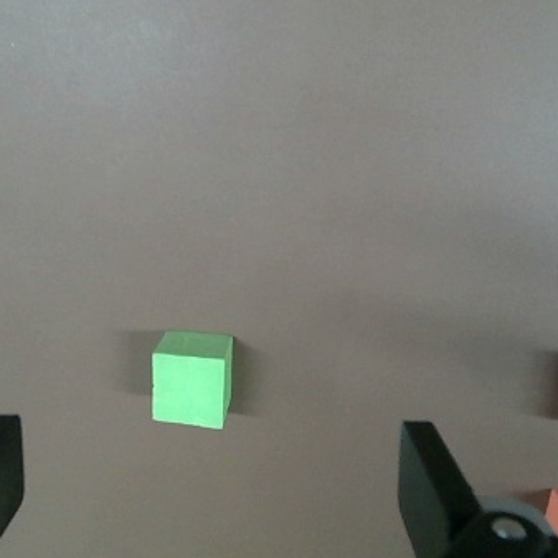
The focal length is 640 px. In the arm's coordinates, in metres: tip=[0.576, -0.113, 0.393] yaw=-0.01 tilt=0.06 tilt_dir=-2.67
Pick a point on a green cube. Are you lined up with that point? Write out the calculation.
Green cube: at (190, 360)
Where the gripper would land: (264, 230)
Offset right in the picture ~ -0.059 m
Offset up in the picture ~ -0.098 m
Picture right, in the arm's axes = (cos(yaw), sin(yaw)) = (cos(-0.01), sin(-0.01)) = (1.000, -0.010)
Picture up, in the arm's axes = (-sin(yaw), cos(yaw)) = (0.010, 1.000)
Move = offset right * picture right + offset up * picture up = -0.059 * (1.000, -0.010) + (-0.098) * (0.010, 1.000) = (-0.060, -0.097) m
Target = tip + move = (0.576, -0.113) + (-0.060, -0.097) = (0.516, -0.210) m
Length of the move = sqrt((-0.060)**2 + (-0.097)**2) = 0.114 m
Lined up (within 0.02 m)? 0.114 >= 0.02, so no
